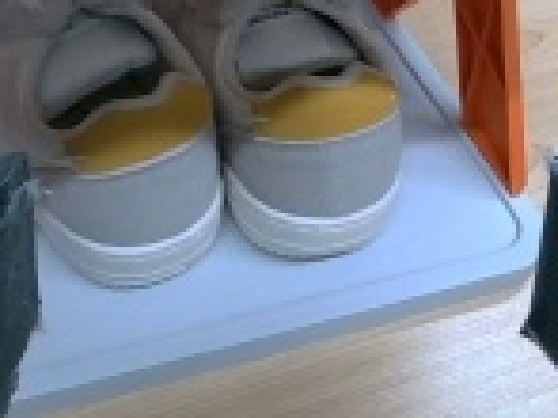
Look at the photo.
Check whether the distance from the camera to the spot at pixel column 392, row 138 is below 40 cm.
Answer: Yes
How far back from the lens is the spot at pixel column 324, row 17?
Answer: Approx. 28.0 cm
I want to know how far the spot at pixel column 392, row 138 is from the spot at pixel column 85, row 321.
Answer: Approx. 11.4 cm
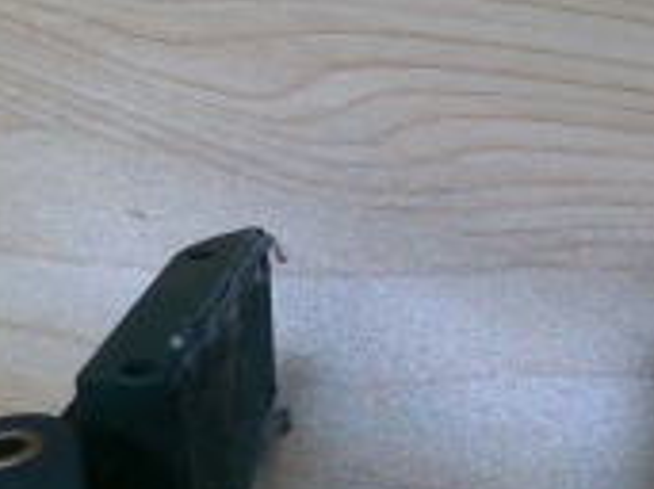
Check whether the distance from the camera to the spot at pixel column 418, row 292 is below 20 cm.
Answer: Yes
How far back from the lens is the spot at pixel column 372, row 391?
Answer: Approx. 10.8 cm
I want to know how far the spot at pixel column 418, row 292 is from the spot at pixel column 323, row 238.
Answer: Approx. 1.6 cm
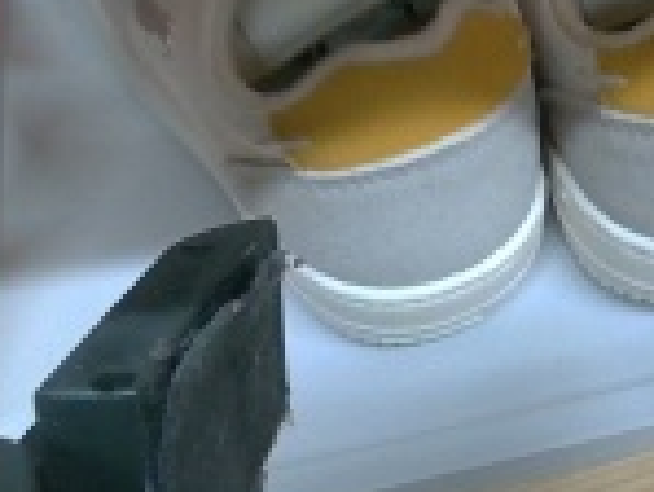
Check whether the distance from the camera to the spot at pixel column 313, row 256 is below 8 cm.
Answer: No
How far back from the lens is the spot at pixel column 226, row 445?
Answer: Approx. 8.4 cm
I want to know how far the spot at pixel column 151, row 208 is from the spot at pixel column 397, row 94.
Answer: Approx. 8.7 cm
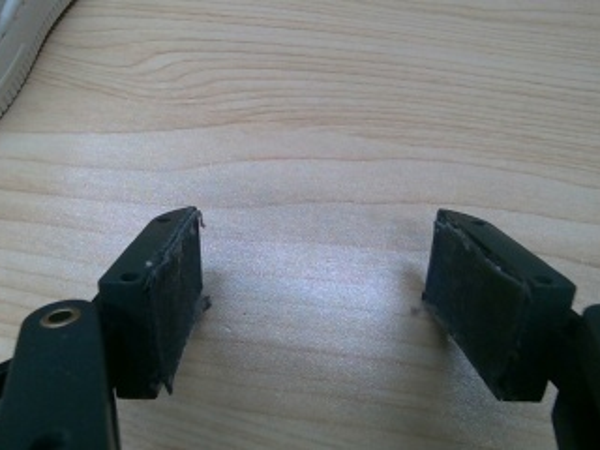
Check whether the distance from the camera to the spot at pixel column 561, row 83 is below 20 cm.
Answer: Yes
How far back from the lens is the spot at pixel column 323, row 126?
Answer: Approx. 13.6 cm
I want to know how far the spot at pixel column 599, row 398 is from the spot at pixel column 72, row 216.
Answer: Approx. 12.4 cm
